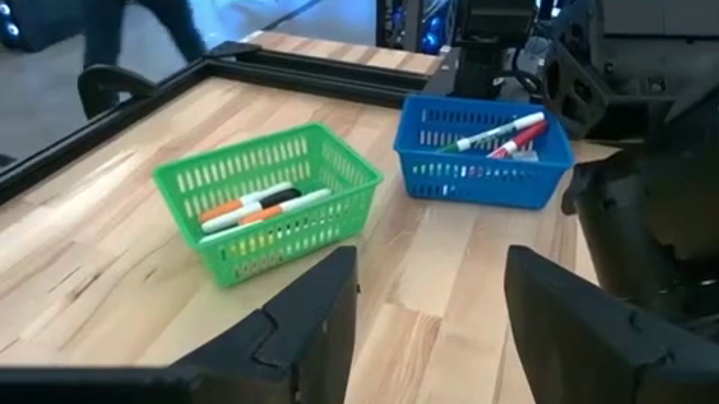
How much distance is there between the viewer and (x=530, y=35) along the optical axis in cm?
50.5

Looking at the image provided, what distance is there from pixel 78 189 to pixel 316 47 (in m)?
0.404

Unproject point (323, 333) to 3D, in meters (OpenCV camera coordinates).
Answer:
(-0.005, 0.019, 0.073)

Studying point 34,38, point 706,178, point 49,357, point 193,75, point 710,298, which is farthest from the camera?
point 34,38

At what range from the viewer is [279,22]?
339.7 centimetres

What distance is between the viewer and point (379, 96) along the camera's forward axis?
0.600m

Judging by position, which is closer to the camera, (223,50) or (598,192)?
(598,192)

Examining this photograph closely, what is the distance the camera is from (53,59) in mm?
2924

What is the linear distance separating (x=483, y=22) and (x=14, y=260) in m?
0.467

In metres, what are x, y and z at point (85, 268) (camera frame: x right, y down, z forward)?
(-0.209, 0.050, 0.390)

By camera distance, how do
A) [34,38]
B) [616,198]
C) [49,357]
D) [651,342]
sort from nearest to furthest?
1. [651,342]
2. [616,198]
3. [49,357]
4. [34,38]

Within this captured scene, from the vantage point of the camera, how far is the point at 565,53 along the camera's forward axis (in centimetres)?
20.7

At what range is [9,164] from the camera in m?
0.475

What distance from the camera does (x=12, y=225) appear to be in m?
0.433

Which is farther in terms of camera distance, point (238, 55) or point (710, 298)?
point (238, 55)

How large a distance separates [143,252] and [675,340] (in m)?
0.402

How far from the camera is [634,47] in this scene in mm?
190

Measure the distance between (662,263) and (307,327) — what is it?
0.141 metres

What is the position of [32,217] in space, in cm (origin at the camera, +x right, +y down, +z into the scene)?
(-28.2, 1.3, 44.1)

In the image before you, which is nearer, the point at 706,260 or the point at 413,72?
the point at 706,260

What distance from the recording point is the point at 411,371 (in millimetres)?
312

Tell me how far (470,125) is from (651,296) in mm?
355

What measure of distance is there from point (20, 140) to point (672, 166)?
259.0 centimetres
